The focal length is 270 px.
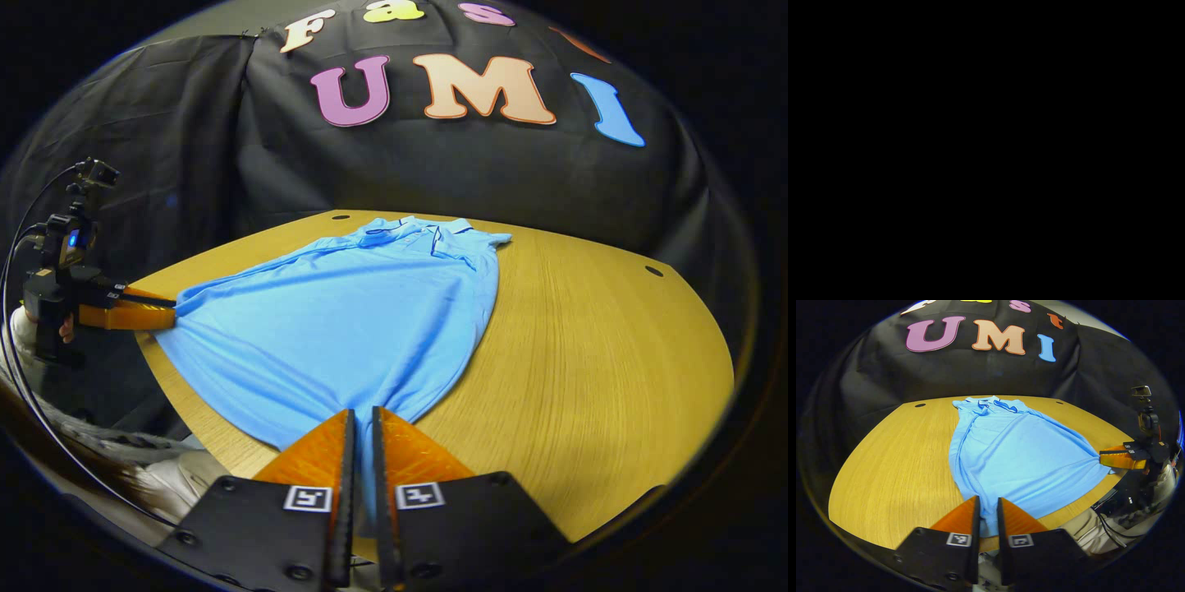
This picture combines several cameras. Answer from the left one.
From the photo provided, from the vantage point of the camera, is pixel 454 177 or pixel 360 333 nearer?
pixel 360 333

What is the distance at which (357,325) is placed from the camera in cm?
25.2

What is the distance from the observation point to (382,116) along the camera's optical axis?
2.029ft

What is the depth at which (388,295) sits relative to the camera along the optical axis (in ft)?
0.996

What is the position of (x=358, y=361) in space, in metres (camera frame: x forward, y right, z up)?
(0.208, -0.028, -0.061)

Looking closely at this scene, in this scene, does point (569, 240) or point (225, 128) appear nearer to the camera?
point (569, 240)

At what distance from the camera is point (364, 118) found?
633mm

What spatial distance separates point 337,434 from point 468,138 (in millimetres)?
772

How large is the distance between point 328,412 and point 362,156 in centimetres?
81.2

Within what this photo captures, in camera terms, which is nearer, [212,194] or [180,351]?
[180,351]

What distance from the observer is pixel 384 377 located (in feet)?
0.622

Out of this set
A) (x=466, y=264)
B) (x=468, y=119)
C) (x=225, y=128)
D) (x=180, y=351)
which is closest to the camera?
(x=180, y=351)

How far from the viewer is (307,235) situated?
56.3 cm

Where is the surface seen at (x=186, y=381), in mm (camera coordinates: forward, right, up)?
(173, -187, -89)

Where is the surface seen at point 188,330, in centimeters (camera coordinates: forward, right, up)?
(23.3, -23.4, -4.4)

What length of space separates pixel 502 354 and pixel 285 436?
0.187 m

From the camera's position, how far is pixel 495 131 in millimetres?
536

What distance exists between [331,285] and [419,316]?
0.419ft

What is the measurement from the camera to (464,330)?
244mm

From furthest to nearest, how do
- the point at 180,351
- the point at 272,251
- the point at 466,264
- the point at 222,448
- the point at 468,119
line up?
the point at 468,119 → the point at 272,251 → the point at 466,264 → the point at 180,351 → the point at 222,448

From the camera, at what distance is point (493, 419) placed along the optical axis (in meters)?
0.153

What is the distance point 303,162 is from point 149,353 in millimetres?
855

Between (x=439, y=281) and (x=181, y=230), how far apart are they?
851 mm
